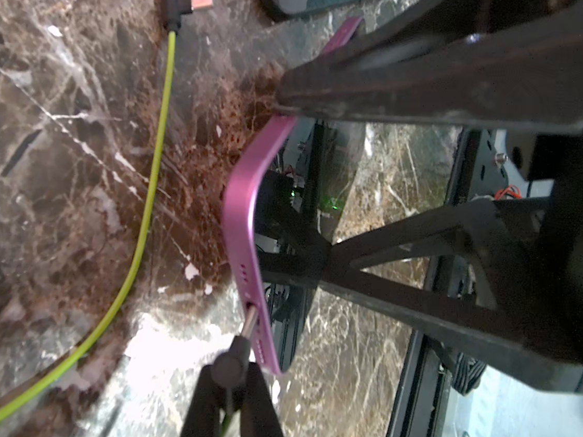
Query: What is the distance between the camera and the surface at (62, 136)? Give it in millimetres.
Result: Depth: 100 millimetres.
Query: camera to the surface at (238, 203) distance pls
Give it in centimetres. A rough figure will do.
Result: Roughly 7 centimetres from the viewpoint.
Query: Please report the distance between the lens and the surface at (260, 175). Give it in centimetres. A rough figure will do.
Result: I'd estimate 8 centimetres.
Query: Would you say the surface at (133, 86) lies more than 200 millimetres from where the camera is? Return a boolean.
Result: false
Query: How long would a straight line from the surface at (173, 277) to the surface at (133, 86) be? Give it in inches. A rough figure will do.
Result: The distance is about 3 inches.
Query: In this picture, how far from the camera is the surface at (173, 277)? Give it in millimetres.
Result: Close to 128 millimetres.
